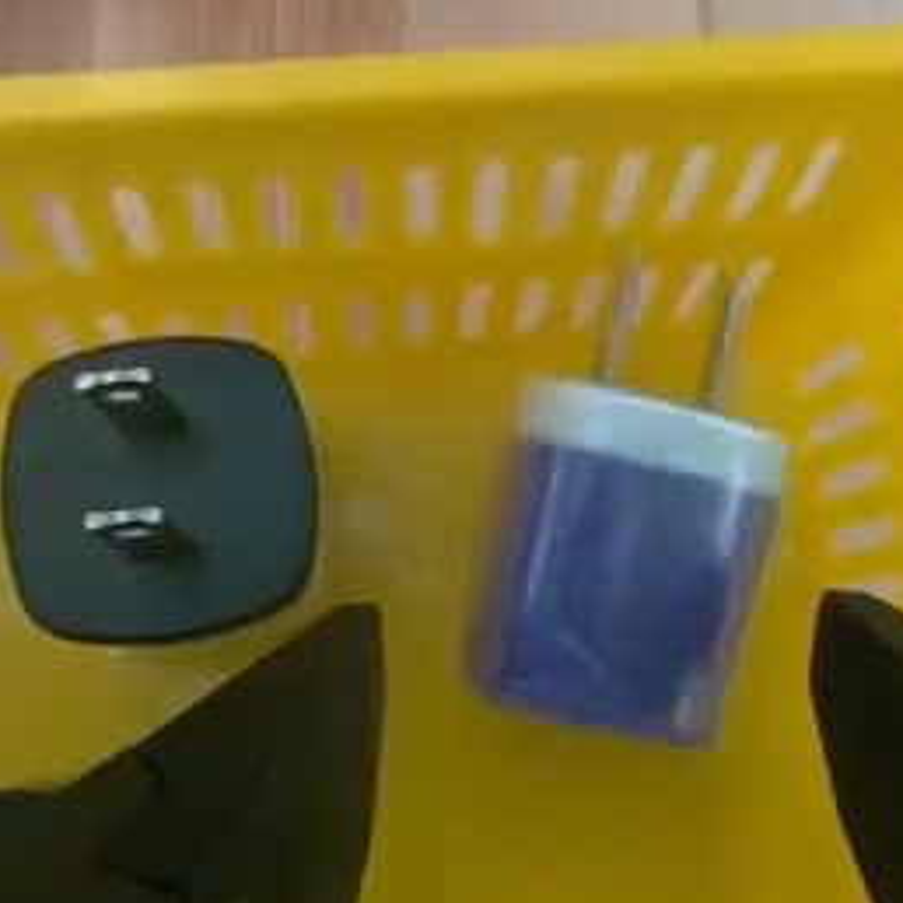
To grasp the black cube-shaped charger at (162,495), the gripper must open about 2.9 cm.
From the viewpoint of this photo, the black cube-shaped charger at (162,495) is 10.7 cm away.
